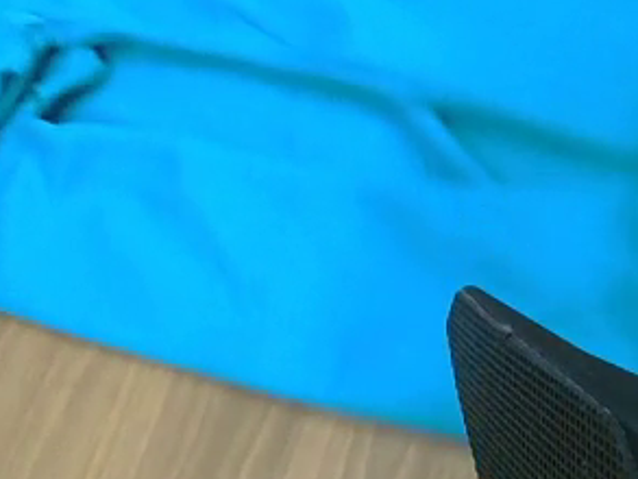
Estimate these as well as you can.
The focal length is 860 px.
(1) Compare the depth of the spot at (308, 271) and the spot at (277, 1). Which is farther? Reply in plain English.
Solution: Between the spot at (308, 271) and the spot at (277, 1), the one lying at greater depth is the spot at (277, 1).
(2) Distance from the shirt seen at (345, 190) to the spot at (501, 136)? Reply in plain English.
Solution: In the real scene, the spot at (501, 136) and the shirt seen at (345, 190) are separated by 6.9 cm, point to point.
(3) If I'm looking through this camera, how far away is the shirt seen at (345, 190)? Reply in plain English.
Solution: The camera is separated from the shirt seen at (345, 190) by 37.4 cm.
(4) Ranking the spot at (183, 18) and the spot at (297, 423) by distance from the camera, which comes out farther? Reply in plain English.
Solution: In this photo, of the spot at (183, 18) and the spot at (297, 423), the more distant one is the spot at (183, 18).
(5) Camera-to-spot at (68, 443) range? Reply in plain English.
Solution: From the viewpoint of this photo, the spot at (68, 443) is 37.3 cm away.
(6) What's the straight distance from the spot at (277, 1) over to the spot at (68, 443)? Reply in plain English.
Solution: A straight line from the spot at (277, 1) to the spot at (68, 443) would be 23.5 cm long.
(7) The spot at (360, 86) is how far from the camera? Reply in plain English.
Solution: The picture puts the spot at (360, 86) at a depth of 38.7 cm.
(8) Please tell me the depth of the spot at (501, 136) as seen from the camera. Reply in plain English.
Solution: The spot at (501, 136) is at a depth of 36.3 cm.
